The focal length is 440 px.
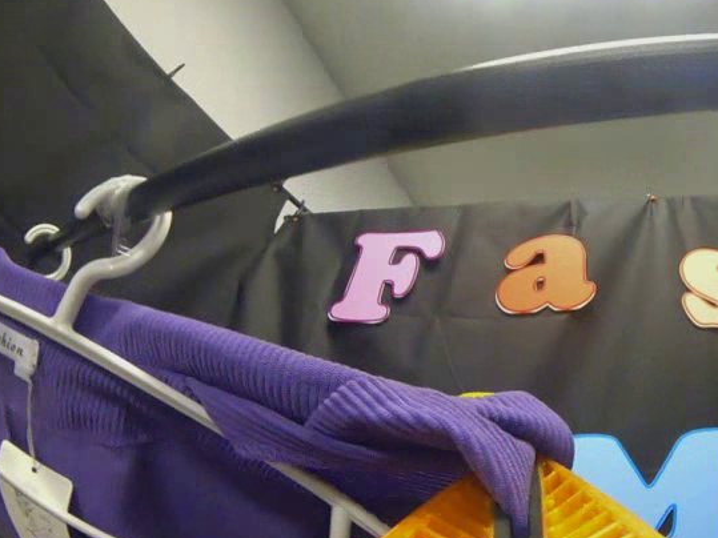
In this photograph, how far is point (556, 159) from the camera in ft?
7.00

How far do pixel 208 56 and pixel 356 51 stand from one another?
2.949 ft

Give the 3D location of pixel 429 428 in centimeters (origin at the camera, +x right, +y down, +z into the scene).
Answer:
(1.7, 5.0, 11.2)

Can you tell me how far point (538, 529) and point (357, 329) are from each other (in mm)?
986

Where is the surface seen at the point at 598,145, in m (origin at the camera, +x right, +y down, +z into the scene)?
(1.251, -0.776, 1.950)

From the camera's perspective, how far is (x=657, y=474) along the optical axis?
511 millimetres

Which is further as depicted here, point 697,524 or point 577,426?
point 577,426

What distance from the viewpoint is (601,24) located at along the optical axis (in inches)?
54.61

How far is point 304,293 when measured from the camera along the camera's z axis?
1.23 m

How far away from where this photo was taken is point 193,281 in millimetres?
1190

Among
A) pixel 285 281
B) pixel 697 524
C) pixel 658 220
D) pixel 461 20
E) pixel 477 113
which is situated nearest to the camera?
pixel 477 113

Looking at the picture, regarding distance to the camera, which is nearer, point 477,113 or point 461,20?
point 477,113

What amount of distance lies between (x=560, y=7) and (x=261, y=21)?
1434 millimetres

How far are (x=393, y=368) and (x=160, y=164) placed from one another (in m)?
0.90

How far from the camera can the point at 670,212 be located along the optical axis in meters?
0.83

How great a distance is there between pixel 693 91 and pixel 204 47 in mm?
1968

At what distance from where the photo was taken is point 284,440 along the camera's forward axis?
12.9cm

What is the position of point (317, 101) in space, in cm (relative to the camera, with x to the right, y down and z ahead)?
(-30.2, -105.3, 228.9)

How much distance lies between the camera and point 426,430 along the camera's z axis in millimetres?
112

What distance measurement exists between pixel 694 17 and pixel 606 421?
1.89 meters

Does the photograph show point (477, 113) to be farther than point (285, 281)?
No

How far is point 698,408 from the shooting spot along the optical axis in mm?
537

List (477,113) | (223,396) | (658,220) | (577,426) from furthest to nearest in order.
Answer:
(658,220) → (577,426) → (223,396) → (477,113)
